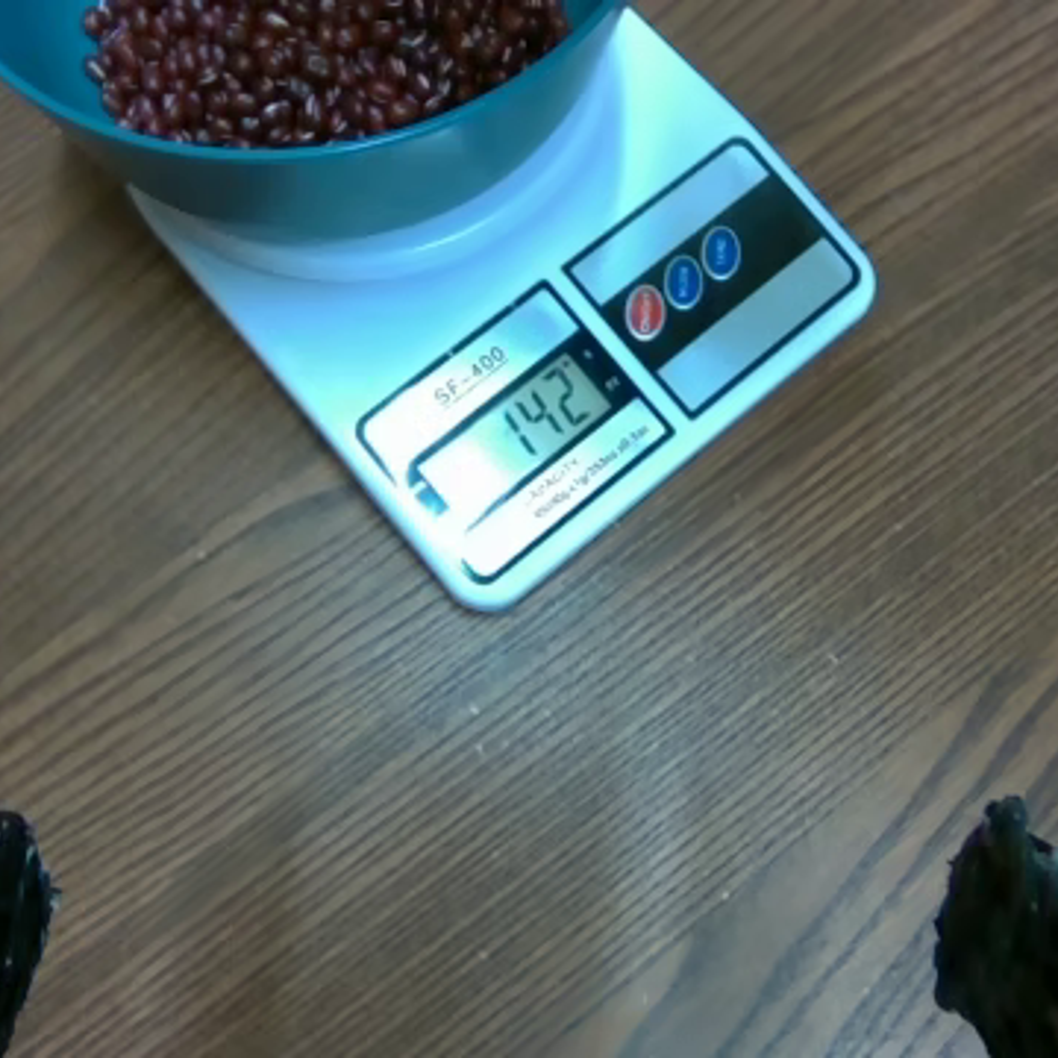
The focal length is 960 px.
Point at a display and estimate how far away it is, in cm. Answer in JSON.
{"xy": [551, 409], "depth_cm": 25.9}
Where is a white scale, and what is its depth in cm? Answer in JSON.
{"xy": [518, 348], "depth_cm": 26.0}
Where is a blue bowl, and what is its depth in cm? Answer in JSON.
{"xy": [368, 186], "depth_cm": 20.1}
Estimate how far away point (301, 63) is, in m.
0.237
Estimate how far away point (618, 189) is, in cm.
26.9
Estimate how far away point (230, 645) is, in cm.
26.0
